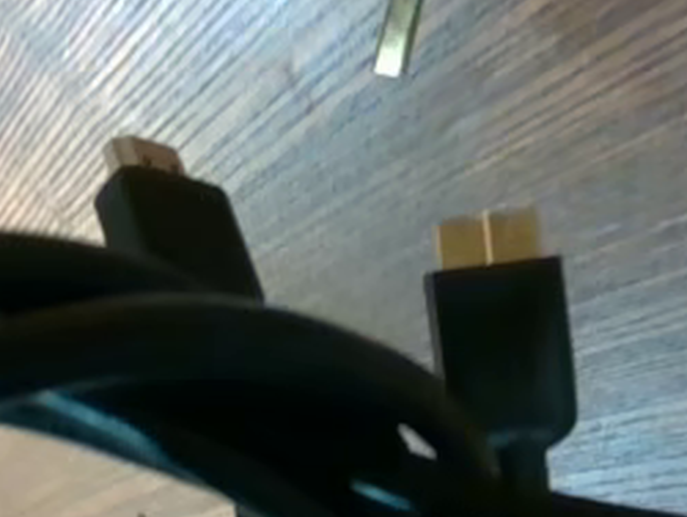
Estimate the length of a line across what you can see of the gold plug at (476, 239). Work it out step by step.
Actual size: about 1.2 cm
Endpoints: (437, 246), (540, 229)
Size in pixels = sqrt((540 - 437)^2 + (246 - 229)^2) = 104 px
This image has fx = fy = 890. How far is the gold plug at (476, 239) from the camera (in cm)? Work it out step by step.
Distance from the camera = focal length * actual size / size in pixels = 890 * 1.2 / 104 = 10.3 cm
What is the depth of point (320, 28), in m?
0.165
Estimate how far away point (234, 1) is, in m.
0.174
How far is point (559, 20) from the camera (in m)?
0.137
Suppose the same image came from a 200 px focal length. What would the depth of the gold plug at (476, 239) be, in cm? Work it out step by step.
Distance from the camera = focal length * actual size / size in pixels = 200 * 1.2 / 104 = 2.3 cm
